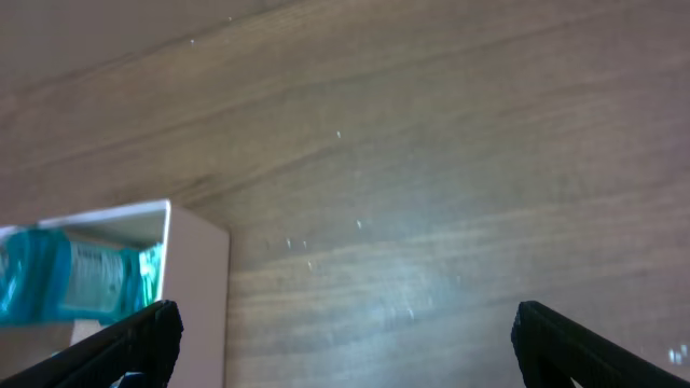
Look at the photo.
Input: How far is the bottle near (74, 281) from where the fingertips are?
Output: around 30.5 centimeters
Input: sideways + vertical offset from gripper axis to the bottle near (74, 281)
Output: 22.8 centimeters left; 12.0 centimeters down
